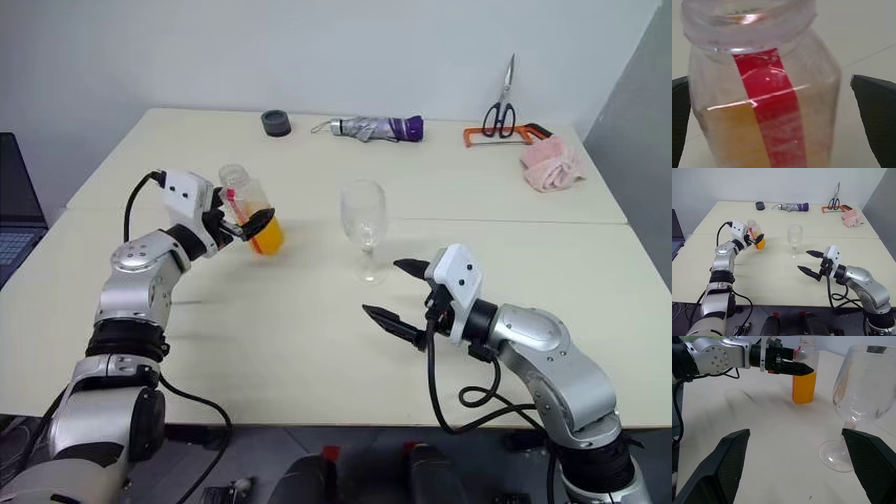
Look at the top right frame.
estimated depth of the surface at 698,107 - 2.8 inches.
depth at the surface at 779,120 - 2.8 inches.
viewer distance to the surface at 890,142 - 3.2 inches.
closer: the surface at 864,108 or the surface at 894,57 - The surface at 864,108.
